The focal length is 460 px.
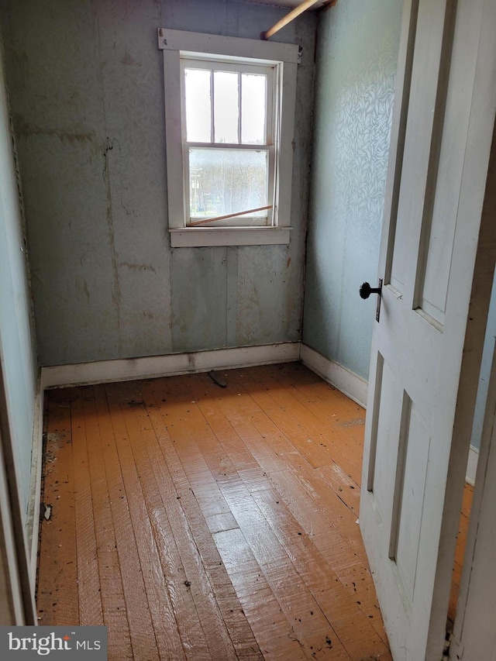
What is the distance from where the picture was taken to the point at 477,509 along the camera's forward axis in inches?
38.9

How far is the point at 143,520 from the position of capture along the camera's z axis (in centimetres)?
191

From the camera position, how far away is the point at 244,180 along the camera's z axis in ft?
10.8

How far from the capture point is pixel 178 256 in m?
3.23

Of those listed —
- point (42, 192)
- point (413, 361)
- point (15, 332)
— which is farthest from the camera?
point (42, 192)

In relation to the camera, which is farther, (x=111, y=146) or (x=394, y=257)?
(x=111, y=146)

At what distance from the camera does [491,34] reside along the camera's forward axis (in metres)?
0.84

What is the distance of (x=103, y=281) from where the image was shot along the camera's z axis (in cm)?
310

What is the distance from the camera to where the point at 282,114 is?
3203mm

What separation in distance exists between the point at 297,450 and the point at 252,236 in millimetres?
1612

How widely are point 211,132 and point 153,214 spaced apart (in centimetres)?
68

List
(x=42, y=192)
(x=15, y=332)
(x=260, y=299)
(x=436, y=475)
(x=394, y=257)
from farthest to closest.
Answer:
(x=260, y=299) → (x=42, y=192) → (x=15, y=332) → (x=394, y=257) → (x=436, y=475)

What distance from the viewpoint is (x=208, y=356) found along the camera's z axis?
3502mm

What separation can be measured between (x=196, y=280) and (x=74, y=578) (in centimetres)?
212

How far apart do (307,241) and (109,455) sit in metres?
2.10

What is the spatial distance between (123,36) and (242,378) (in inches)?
91.5

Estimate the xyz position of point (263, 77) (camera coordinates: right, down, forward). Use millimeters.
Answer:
(109, -1737, 3182)

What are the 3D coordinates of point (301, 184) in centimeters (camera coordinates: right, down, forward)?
(40, -108, 342)

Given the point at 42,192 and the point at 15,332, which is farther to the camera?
the point at 42,192

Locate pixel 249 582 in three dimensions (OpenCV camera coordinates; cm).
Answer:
(0, 87, 161)

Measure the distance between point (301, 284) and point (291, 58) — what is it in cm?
156

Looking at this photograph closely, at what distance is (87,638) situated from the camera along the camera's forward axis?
1314mm
